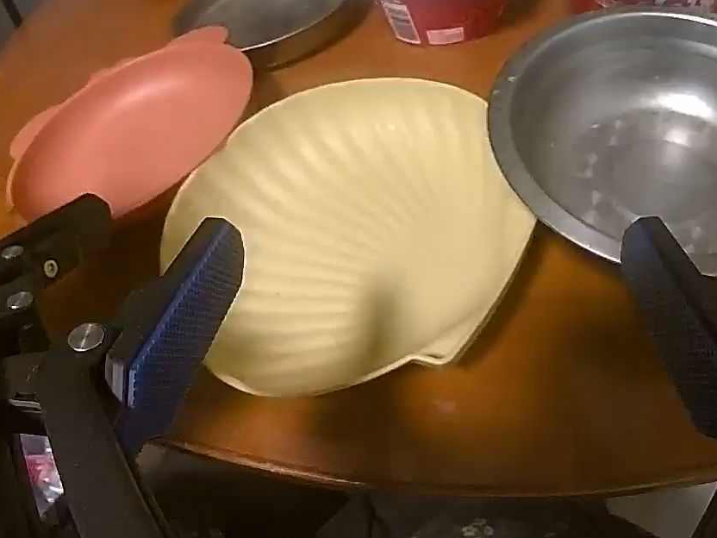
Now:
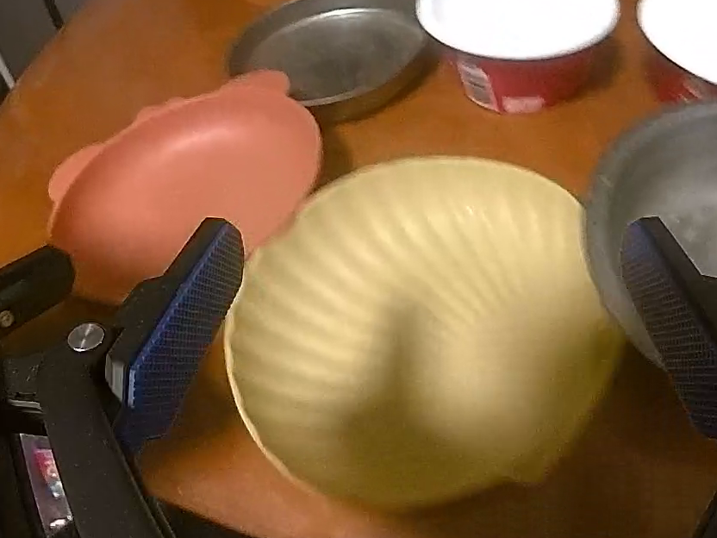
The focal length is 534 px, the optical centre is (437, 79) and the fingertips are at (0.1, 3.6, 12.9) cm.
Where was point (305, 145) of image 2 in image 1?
[239, 83]
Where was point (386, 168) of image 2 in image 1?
[311, 92]
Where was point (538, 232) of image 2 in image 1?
[457, 141]
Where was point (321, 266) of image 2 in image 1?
[252, 186]
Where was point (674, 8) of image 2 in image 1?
out of view
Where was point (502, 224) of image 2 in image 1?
[423, 137]
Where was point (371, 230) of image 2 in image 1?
[297, 149]
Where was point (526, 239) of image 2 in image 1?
[446, 148]
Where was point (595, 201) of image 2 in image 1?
[499, 96]
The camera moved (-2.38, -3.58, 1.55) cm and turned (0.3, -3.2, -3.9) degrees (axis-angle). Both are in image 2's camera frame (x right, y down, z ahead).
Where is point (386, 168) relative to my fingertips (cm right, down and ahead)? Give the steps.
Same point in image 1: (311, 92)
Lens distortion: small
Corrected for the turn = (311, 92) rotated by (-0.3, 3.2, 3.9) degrees = (341, 87)
Parallax in y = 87 - 168 = -81 px
Pixels from centre = 87 - 79 = 8 px
Depth = (focal length * move down - pixels from centre * move ahead) / parallax = (534 * (-3.58) - 8 * 1.55) / (-81) = (-1911.72 - 12.4) / (-81) = -1924.12 / (-81) = 23.8 cm
Right of the camera = (x - centre x) * depth / focal length = (386 - 437) * 23.8 / 534 = -2.3 cm
Down from the camera = (y - centre y) * depth / focal length = (168 - 79) * 23.8 / 534 = 4.0 cm
From the fingertips = (right, down, depth) - fingertips = (-2.3, 4.0, 23.8) - (0.1, 3.6, 12.9) = (-2.4, 0.4, 10.9) cm
Between the fingers? no
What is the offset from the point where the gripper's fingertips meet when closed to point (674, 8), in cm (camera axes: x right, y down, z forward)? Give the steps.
Same point in image 1: out of view, so can't triangulate
Estimated depth ≈ 28.0 cm
Right of the camera ≈ 13.5 cm
Down from the camera ≈ -4.0 cm
From the fingertips = (right, down, depth) - fingertips = (13.5, -4.0, 28.0) - (0.1, 3.6, 12.9) = (13.4, -7.6, 15.1) cm
Between the fingers? no
